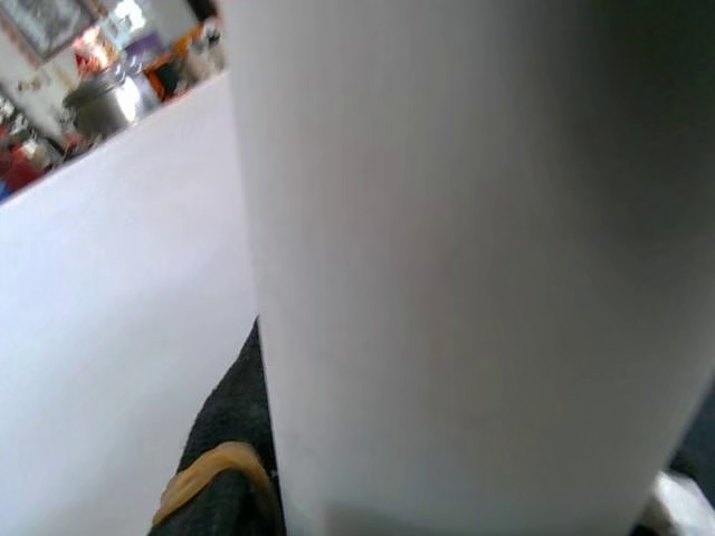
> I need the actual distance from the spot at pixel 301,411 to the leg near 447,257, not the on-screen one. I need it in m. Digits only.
0.032
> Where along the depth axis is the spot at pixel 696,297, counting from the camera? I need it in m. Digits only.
0.052
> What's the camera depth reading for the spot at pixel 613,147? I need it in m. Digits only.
0.046
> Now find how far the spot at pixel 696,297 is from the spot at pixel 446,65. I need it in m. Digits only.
0.039
